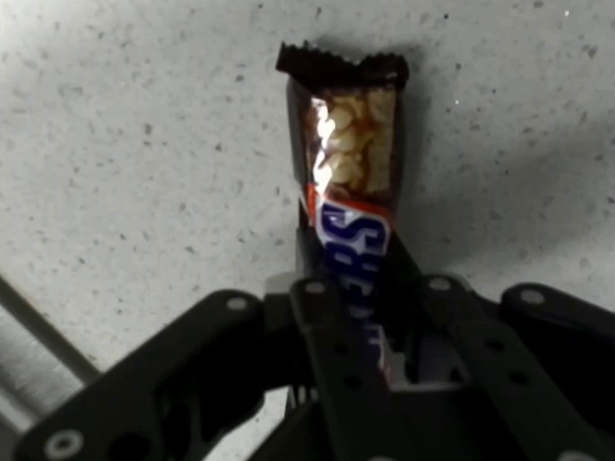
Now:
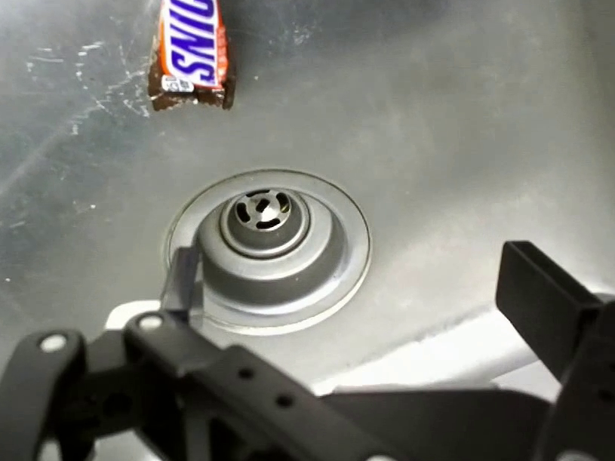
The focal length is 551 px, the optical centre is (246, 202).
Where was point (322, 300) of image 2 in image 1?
out of view
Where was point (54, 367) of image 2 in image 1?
on the gripper
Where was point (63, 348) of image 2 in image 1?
on the gripper
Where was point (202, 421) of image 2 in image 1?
on the gripper
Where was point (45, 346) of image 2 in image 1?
on the gripper
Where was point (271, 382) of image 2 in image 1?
on the gripper
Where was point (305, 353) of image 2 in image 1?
out of view
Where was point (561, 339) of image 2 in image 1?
on the gripper
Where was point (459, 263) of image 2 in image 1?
out of view
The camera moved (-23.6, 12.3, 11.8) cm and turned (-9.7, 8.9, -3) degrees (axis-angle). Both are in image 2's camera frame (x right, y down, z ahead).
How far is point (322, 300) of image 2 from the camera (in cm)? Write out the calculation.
In image 1: out of view, so can't triangulate
Depth ~ 33.9 cm
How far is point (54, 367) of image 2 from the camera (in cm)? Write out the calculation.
In image 1: it moves with the camera, so can't triangulate
Depth ~ 9.9 cm
